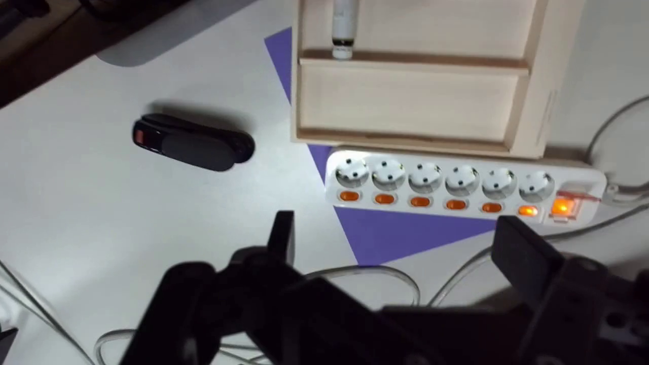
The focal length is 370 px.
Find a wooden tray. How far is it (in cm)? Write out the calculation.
Location: (444, 87)
Edge pixels: (292, 79), (562, 79)
Size in the image = 562 − 292 = 270 px
Actual size ≈ 28.0 cm
Depth = focal length × actual size ÷ size in the image = 370 × 28.0 ÷ 270 = 38.4 cm
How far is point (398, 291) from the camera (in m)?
0.544
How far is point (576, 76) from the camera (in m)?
0.421
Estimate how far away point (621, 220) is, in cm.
48.6
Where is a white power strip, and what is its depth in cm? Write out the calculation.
Location: (544, 190)
Edge pixels: (326, 175), (601, 196)
Size in the image = √((601 − 326)² + (196 − 175)²) = 276 px
Actual size ≈ 32.1 cm
Depth = focal length × actual size ÷ size in the image = 370 × 32.1 ÷ 276 = 43.0 cm
